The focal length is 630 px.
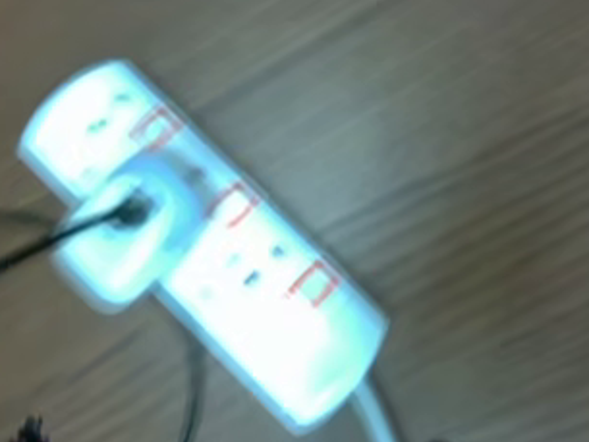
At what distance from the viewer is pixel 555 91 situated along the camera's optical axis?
0.31 m

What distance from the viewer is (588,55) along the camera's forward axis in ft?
1.00

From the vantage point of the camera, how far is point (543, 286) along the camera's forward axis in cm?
30.8

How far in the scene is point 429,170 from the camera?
31.4 centimetres

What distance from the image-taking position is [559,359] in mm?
308

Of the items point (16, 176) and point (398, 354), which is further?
point (16, 176)

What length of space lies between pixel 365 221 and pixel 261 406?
0.11 meters

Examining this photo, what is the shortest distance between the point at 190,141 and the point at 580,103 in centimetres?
18.5

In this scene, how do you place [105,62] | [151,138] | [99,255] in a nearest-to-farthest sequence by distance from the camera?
[99,255] < [151,138] < [105,62]

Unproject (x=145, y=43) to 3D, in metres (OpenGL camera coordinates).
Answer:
(-0.080, 0.094, -0.332)

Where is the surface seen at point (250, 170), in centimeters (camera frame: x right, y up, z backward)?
(-2.3, 2.6, -32.6)

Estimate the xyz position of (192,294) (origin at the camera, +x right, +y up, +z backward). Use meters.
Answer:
(-0.050, -0.036, -0.303)

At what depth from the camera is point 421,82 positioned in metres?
0.31

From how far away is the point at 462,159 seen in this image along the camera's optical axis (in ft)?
1.02

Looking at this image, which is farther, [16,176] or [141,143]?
[16,176]

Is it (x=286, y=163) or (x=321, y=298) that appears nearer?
(x=321, y=298)

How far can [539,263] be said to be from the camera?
30.8 centimetres

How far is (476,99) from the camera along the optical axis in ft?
1.02

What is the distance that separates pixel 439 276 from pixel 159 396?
16.1 cm

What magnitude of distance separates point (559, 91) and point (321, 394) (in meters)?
0.18

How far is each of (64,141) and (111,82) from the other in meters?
0.04

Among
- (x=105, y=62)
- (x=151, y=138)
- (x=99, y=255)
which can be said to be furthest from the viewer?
(x=105, y=62)

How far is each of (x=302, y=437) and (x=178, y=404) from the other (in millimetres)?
69
